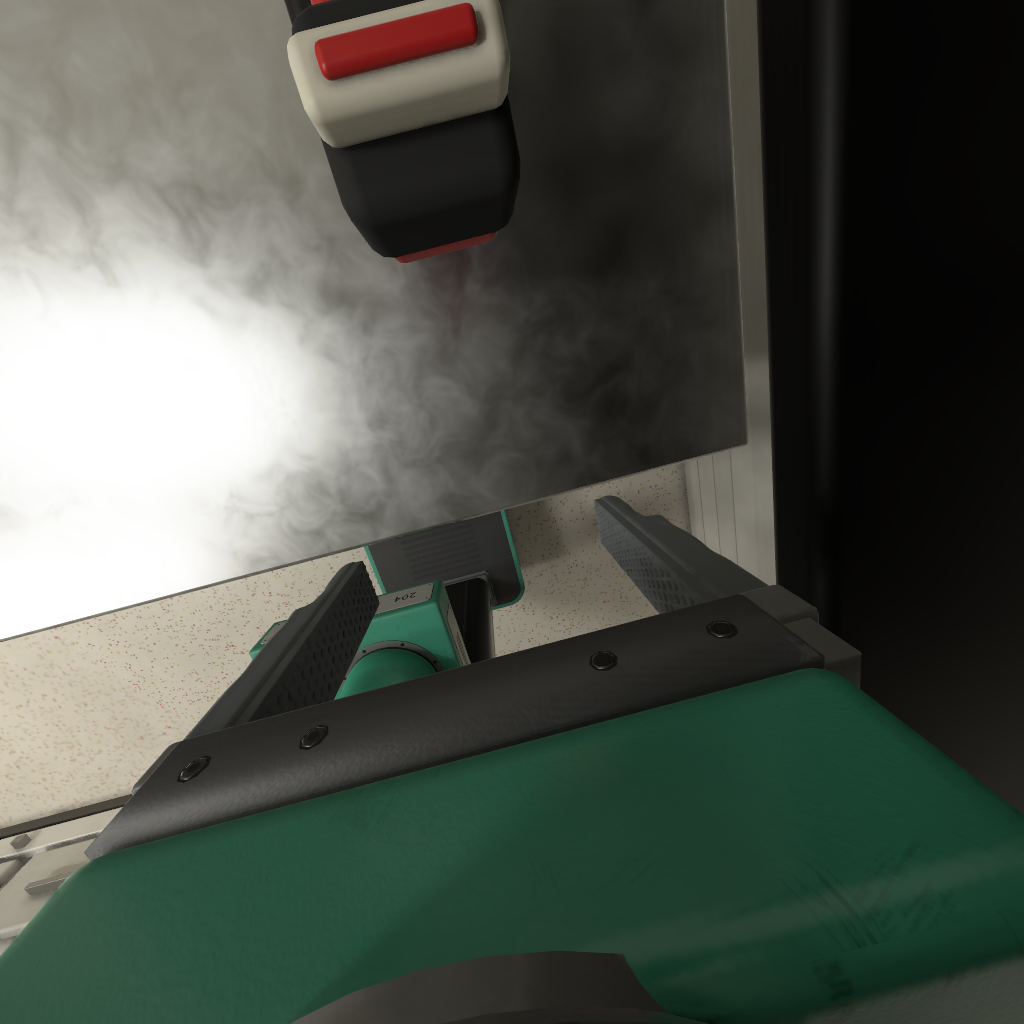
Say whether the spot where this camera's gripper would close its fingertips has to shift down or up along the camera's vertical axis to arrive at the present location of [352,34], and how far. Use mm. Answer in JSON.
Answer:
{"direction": "up", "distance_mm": 273}

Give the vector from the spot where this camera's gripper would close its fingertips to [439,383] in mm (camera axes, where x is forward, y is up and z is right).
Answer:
(331, 190, -84)

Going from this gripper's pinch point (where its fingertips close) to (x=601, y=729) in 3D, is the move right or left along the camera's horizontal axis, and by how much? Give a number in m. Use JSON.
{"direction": "right", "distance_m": 0.025}

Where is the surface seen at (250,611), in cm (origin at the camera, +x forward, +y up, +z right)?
(153.2, -39.4, -103.7)

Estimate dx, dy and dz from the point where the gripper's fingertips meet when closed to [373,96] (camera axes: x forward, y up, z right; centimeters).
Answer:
(3.6, 25.6, -6.6)

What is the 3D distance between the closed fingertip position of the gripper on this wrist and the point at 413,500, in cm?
39.9

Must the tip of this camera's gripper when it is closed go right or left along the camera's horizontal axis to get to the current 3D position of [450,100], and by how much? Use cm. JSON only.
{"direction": "left", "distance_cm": 2.4}

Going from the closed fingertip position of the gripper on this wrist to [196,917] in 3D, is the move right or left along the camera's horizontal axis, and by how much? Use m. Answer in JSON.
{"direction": "left", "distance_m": 0.022}

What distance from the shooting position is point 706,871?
0.117ft

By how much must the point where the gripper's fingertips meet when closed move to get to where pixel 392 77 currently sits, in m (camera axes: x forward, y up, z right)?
(0.033, 0.263, -0.054)

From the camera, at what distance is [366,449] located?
0.532 m

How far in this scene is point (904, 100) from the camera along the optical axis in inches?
3.98

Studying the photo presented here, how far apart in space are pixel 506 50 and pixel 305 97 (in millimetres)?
117

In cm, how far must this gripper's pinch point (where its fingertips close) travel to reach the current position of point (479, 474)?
38.1

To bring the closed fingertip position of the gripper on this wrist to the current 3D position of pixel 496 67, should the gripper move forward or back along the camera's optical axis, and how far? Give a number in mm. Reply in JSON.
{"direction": "forward", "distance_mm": 38}

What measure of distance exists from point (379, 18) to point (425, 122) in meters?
0.045

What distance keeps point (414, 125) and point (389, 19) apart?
0.139ft

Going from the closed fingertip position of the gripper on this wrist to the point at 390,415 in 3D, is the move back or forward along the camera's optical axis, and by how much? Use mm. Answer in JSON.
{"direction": "forward", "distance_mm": 338}

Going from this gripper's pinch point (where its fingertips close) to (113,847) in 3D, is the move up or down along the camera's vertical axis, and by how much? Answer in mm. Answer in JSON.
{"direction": "down", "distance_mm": 29}

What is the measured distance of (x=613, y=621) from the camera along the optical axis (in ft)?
5.553
